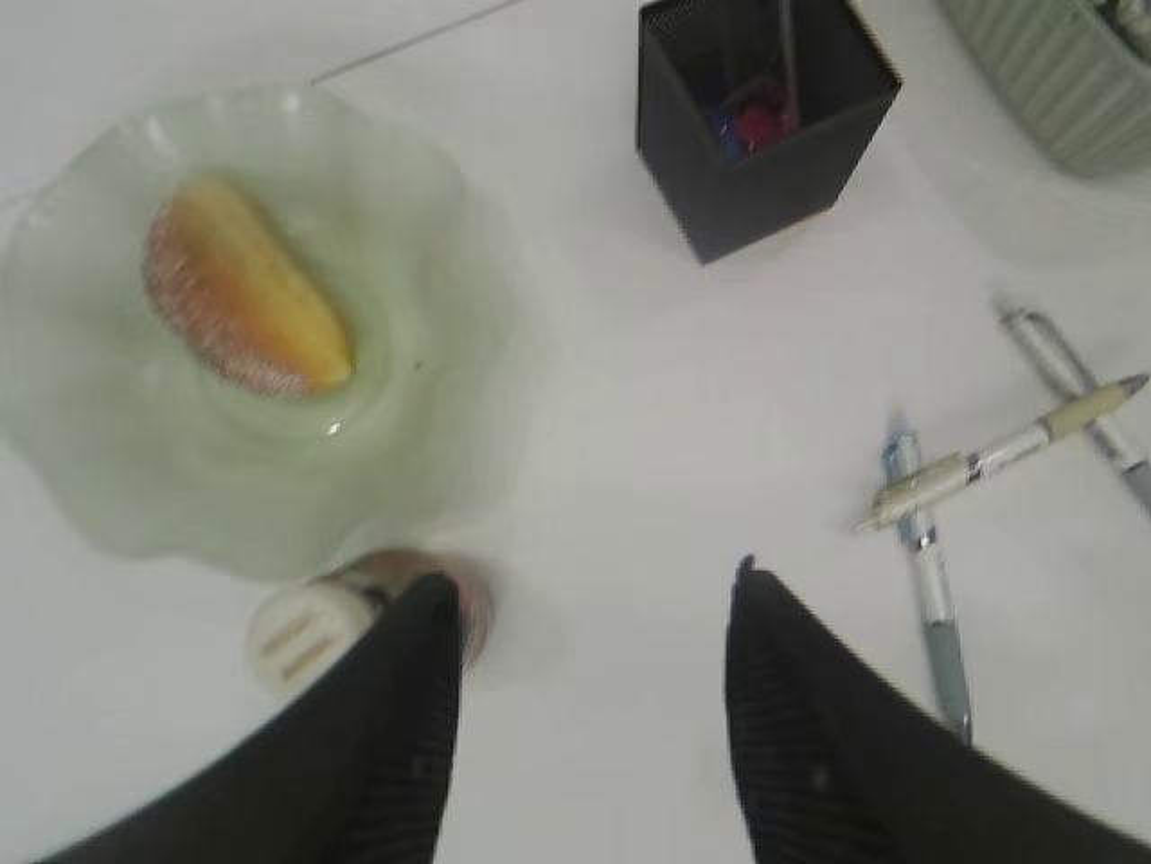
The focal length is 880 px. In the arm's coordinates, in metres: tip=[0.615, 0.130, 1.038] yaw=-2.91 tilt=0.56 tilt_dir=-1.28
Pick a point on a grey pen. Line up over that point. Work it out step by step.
Grey pen: at (901, 454)
Spot straight below the gripper: (608, 596)
Gap right in the image: about 0.129 m
Gap up in the image: about 0.062 m
Image right, in the arm's axes = (cos(yaw), sin(yaw)) = (cos(-2.91), sin(-2.91)) = (-0.973, -0.230)
Image up, in the arm's axes = (-sin(yaw), cos(yaw)) = (0.230, -0.973)
Move = gap right * image right + gap up * image up = 0.129 * (-0.973, -0.230) + 0.062 * (0.230, -0.973) = (-0.111, -0.090) m
New position = tip + move = (0.615, 0.130) + (-0.111, -0.090) = (0.504, 0.040) m
Length of the move = sqrt((-0.111)^2 + (-0.090)^2) = 0.143 m
Lined up before moving (within 0.02 m)? 0.143 >= 0.02, so no
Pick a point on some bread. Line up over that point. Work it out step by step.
Bread: at (225, 283)
Spot straight below the gripper: (608, 596)
Gap right in the image: about -0.155 m
Gap up in the image: about 0.124 m
Image right, in the arm's axes = (cos(yaw), sin(yaw)) = (cos(-2.91), sin(-2.91)) = (-0.973, -0.230)
Image up, in the arm's axes = (-sin(yaw), cos(yaw)) = (0.230, -0.973)
Move = gap right * image right + gap up * image up = -0.155 * (-0.973, -0.230) + 0.124 * (0.230, -0.973) = (0.179, -0.085) m
New position = tip + move = (0.615, 0.130) + (0.179, -0.085) = (0.794, 0.045) m
Length of the move = sqrt(0.179^2 + (-0.085)^2) = 0.198 m
Lined up before moving (within 0.02 m)? 0.198 >= 0.02, so no
